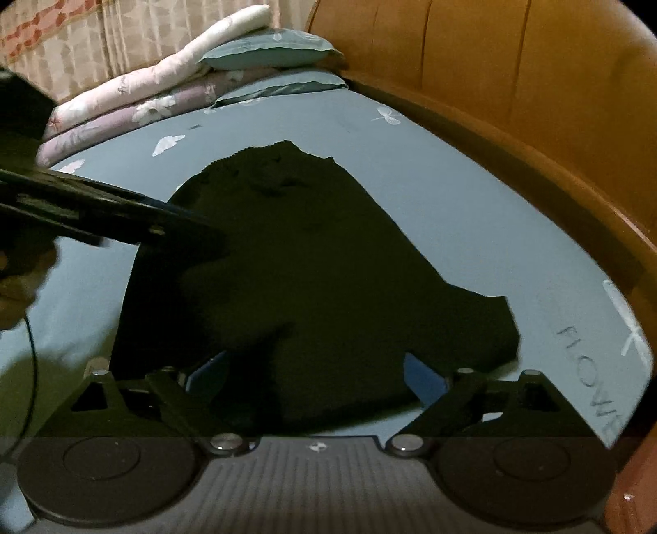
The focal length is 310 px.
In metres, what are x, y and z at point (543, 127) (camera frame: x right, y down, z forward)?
(0.286, -0.199, 0.273)

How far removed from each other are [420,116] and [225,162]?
1.351ft

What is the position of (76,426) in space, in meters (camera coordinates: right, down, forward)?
(-0.059, 0.035, 0.051)

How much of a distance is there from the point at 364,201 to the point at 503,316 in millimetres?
157

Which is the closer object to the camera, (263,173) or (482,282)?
(482,282)

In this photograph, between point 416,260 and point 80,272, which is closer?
point 416,260

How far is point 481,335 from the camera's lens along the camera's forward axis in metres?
0.168

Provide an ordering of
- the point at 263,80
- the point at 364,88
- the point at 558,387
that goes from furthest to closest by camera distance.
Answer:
the point at 263,80, the point at 364,88, the point at 558,387

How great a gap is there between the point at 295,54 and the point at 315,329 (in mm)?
957

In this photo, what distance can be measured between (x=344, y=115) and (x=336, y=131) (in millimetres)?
119

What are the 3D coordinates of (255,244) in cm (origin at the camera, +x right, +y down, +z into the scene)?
(-5.2, -3.2, 24.7)

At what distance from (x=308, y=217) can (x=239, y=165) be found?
0.136 metres

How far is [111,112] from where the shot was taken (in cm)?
76.1

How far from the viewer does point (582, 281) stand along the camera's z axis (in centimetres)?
22.1

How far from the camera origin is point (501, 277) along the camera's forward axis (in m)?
0.236

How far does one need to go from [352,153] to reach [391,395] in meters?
0.380

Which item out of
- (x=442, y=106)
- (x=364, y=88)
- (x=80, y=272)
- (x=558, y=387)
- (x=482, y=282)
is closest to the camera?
(x=558, y=387)

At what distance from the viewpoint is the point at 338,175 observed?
0.984 ft

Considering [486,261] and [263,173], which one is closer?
[486,261]

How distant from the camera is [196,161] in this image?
0.474 m

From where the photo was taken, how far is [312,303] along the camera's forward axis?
8.08 inches

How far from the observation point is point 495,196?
1.093 feet

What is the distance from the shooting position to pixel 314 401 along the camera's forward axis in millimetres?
162
